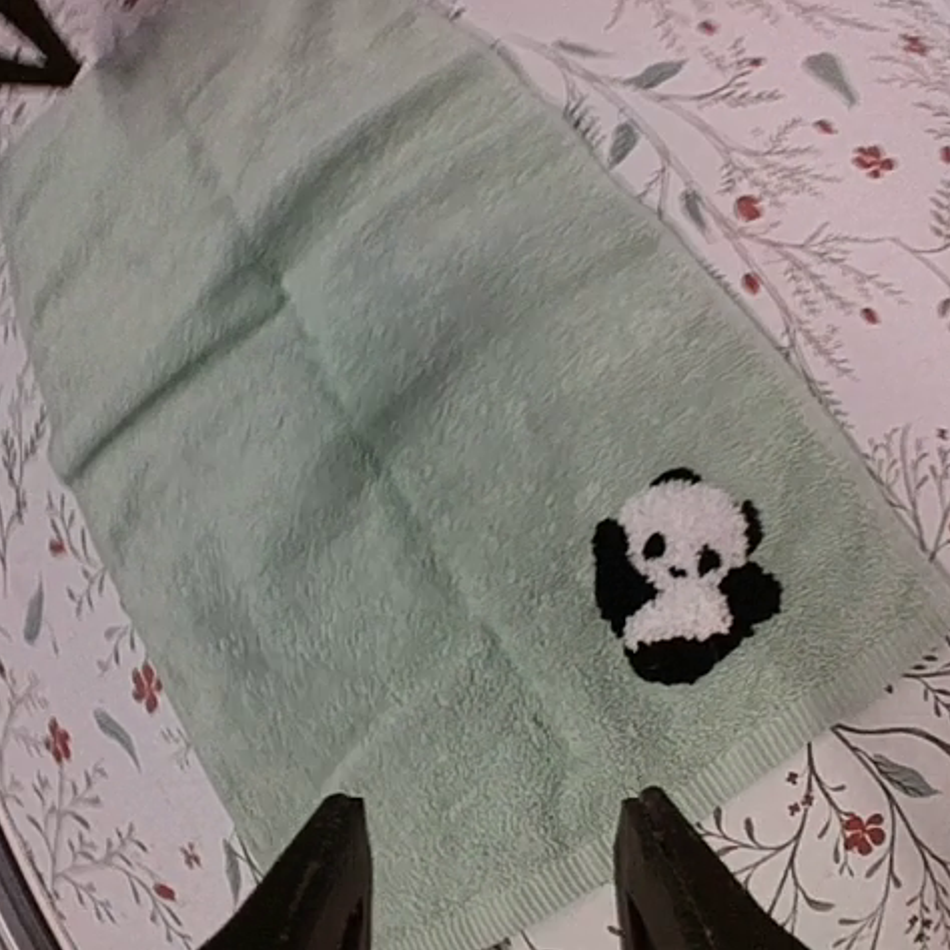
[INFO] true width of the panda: 5.8 cm
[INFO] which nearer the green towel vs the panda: The panda
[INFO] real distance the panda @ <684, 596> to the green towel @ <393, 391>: 12.0 cm
